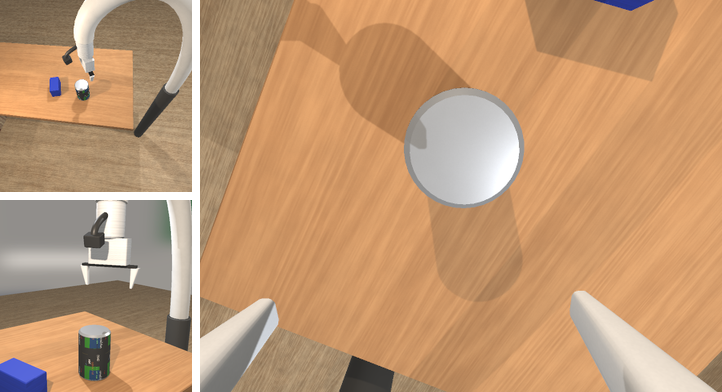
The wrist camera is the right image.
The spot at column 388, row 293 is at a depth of 34.2 cm.
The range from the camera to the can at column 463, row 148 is 18.7 cm.
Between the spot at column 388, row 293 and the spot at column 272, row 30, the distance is 105.4 cm.
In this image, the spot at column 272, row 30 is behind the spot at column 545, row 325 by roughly 63.4 cm.
